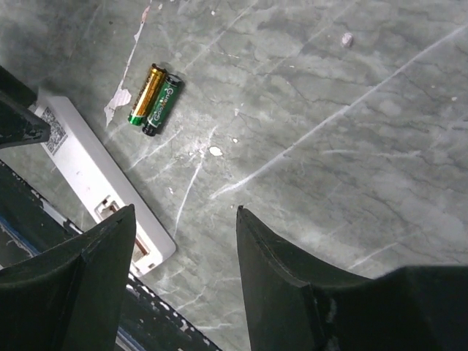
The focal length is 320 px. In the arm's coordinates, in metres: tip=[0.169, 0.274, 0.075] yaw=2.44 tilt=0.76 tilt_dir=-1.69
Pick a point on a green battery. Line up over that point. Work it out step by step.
Green battery: pixel (170, 91)
Going straight down, the gripper lands at: (234, 180)
Gap right in the image ≈ -0.041 m
Gap up in the image ≈ 0.056 m
Image right, in the arm's axes = (cos(yaw), sin(yaw)) = (cos(2.44), sin(2.44)) = (-0.764, 0.645)
Image up, in the arm's axes = (-sin(yaw), cos(yaw)) = (-0.645, -0.764)
Move = gap right * image right + gap up * image up = -0.041 * (-0.764, 0.645) + 0.056 * (-0.645, -0.764) = (-0.005, -0.069) m
Goal = tip + move = (0.169, 0.274) + (-0.005, -0.069) = (0.164, 0.205) m
Length of the move = sqrt((-0.005)^2 + (-0.069)^2) = 0.069 m
Already lined up (within 0.02 m)? 0.069 >= 0.02, so no
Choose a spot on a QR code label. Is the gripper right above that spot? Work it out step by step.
QR code label: pixel (58, 133)
Going straight down, the gripper lands at: (234, 180)
Gap right in the image ≈ -0.131 m
Gap up in the image ≈ 0.025 m
Image right, in the arm's axes = (cos(yaw), sin(yaw)) = (cos(2.44), sin(2.44)) = (-0.764, 0.645)
Image up, in the arm's axes = (-sin(yaw), cos(yaw)) = (-0.645, -0.764)
Move = gap right * image right + gap up * image up = -0.131 * (-0.764, 0.645) + 0.025 * (-0.645, -0.764) = (0.084, -0.104) m
Goal = tip + move = (0.169, 0.274) + (0.084, -0.104) = (0.253, 0.170) m
Length of the move = sqrt(0.084^2 + (-0.104)^2) = 0.134 m
Lined up (within 0.02 m)? 0.134 >= 0.02, so no
